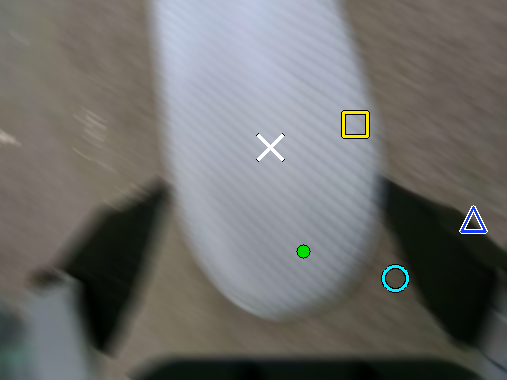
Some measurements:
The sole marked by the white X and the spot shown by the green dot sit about 0.043 metres from each other.
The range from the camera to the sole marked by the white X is 0.135 metres.
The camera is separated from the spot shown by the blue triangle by 0.100 metres.
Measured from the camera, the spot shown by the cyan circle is 0.112 metres away.
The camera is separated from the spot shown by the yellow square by 0.121 metres.
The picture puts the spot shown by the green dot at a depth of 0.127 metres.
